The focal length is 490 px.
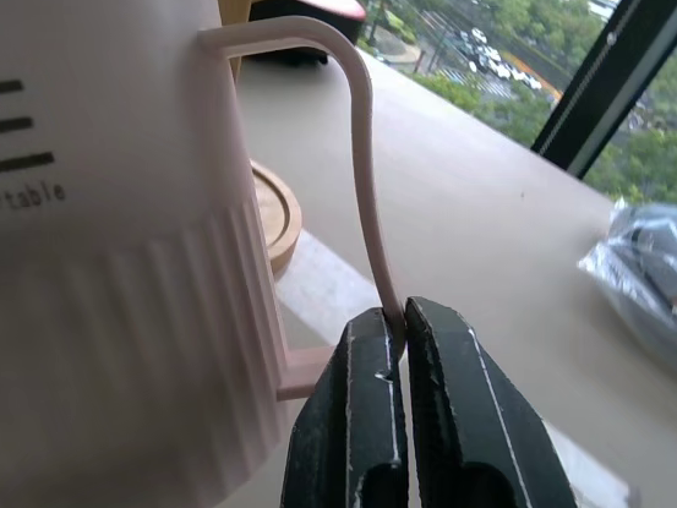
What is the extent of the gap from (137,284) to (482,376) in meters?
0.06

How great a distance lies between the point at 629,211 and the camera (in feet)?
1.13

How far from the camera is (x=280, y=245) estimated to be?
0.25 metres

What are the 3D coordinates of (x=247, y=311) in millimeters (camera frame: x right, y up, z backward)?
(-18, -12, -97)

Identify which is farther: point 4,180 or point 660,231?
point 660,231

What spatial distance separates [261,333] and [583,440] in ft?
0.61

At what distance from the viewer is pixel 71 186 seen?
0.07 m

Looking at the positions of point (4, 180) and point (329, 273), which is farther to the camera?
point (329, 273)

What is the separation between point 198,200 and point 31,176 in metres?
0.03

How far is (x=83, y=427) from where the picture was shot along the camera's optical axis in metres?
0.08

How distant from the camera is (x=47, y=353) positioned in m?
0.07

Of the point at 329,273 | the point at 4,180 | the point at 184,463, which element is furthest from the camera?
the point at 329,273

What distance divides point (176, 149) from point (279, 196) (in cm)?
20.5

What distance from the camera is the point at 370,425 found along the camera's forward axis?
0.205 ft

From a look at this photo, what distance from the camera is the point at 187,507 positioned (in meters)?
0.10

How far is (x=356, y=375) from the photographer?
0.238 ft

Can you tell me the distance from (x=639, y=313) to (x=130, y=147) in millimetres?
323

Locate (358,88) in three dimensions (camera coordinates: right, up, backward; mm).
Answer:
(4, 31, -92)

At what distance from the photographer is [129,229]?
3.01 inches

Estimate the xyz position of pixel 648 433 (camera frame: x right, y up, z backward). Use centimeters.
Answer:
(15.4, -9.0, -23.3)

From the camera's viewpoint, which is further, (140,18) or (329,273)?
(329,273)

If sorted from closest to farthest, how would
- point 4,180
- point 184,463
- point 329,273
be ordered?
1. point 4,180
2. point 184,463
3. point 329,273
